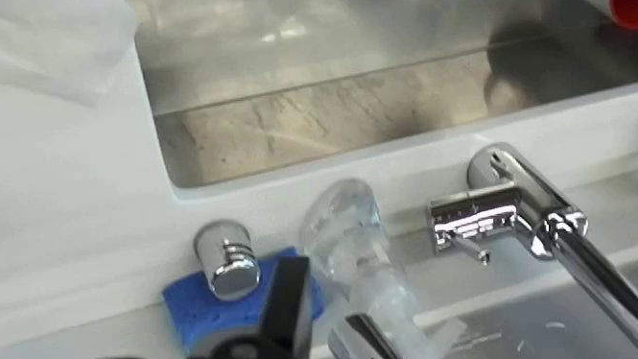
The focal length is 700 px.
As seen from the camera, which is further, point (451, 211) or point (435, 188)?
point (435, 188)

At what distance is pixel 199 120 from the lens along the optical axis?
673 millimetres

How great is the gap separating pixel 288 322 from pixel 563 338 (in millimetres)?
462

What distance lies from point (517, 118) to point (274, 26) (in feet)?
0.807

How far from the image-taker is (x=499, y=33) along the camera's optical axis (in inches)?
30.17

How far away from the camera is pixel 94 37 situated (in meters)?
0.461

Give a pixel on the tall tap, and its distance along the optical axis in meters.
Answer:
(635, 315), 0.451 meters

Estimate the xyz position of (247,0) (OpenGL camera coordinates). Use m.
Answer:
(-0.066, 0.166, -0.661)

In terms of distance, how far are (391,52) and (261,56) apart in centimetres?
14.1

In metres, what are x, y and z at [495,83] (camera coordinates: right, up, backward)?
(0.180, 0.098, -0.707)

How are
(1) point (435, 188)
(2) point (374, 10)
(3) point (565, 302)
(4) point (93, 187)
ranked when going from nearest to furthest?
(4) point (93, 187)
(3) point (565, 302)
(1) point (435, 188)
(2) point (374, 10)

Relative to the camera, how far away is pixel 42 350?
0.558m

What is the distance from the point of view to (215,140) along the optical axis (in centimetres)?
63.9

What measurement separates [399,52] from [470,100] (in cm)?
10.4

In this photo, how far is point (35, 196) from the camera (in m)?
0.505

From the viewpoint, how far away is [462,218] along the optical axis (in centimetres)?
54.1

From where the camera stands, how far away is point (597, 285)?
1.577ft

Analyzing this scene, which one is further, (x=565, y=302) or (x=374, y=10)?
(x=374, y=10)
